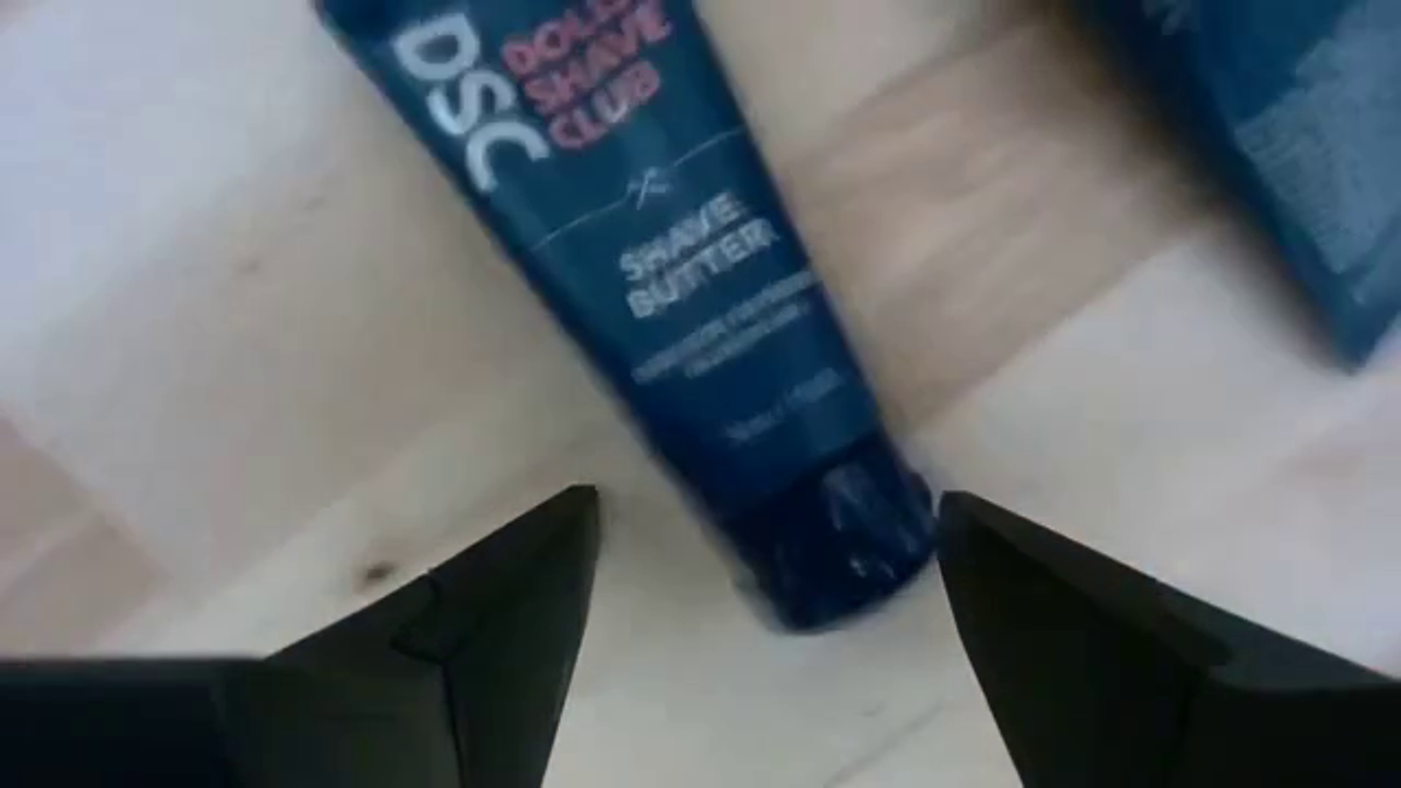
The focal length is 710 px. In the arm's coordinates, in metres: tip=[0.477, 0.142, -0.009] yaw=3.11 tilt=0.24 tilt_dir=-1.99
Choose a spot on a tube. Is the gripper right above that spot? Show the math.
Tube: pixel (561, 97)
Going straight down, the gripper lands at: (768, 518)
Gap right in the picture ≈ -0.029 m
Gap up in the picture ≈ 0.055 m
Picture right, in the arm's axes = (cos(yaw), sin(yaw)) = (cos(3.11), sin(3.11)) = (-1.000, 0.032)
Picture up, in the arm's axes = (-sin(yaw), cos(yaw)) = (-0.032, -1.000)
Move = gap right × picture right + gap up × picture up = -0.029 × (-1.000, 0.032) + 0.055 × (-0.032, -1.000) = (0.027, -0.056) m
Goal = tip + move = (0.477, 0.142) + (0.027, -0.056) = (0.504, 0.086) m
Length of the move = √(0.027² + (-0.056)²) = 0.062 m
Lined up (within 0.02 m)? 0.062 ≥ 0.02, so no
